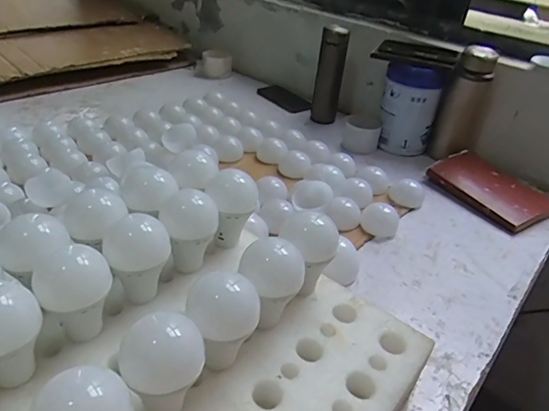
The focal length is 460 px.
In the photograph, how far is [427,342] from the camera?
19.56 inches

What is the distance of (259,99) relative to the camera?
1.223 m

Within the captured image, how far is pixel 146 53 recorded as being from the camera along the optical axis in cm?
131.5

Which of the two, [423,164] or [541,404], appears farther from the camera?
[541,404]

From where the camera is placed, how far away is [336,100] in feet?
3.671

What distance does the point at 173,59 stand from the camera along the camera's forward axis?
4.499ft

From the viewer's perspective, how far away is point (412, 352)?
0.478 m

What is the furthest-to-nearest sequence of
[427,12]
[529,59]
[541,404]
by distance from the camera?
[541,404] → [427,12] → [529,59]

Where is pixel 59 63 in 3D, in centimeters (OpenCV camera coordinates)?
(-54.6, -36.2, 116.2)

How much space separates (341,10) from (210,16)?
45.8 cm

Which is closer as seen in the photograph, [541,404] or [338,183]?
[338,183]

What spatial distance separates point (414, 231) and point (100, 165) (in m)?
0.571

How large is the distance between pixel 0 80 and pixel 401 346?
1076 mm

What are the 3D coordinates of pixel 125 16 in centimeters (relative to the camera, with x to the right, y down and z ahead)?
(-47.6, -60.4, 146.3)

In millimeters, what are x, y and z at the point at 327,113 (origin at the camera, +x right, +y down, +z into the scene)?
(129, -224, 1116)

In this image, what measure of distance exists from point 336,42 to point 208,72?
442 mm

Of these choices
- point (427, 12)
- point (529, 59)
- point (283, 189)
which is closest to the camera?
point (283, 189)

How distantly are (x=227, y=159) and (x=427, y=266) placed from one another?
0.436m

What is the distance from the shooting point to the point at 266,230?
28.14 inches

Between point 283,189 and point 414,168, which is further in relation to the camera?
point 414,168

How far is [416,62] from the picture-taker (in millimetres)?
940

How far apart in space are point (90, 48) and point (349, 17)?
27.86 inches

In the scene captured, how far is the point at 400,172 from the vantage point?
1.004 m
